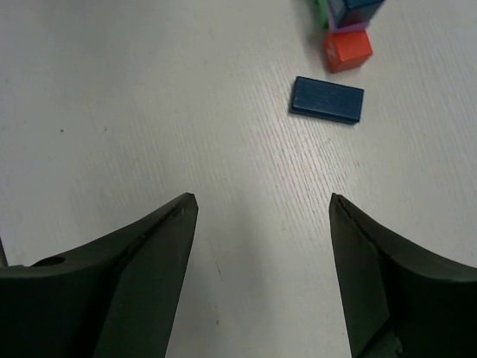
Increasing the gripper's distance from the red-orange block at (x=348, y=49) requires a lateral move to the left.
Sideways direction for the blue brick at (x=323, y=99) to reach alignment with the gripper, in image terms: left.
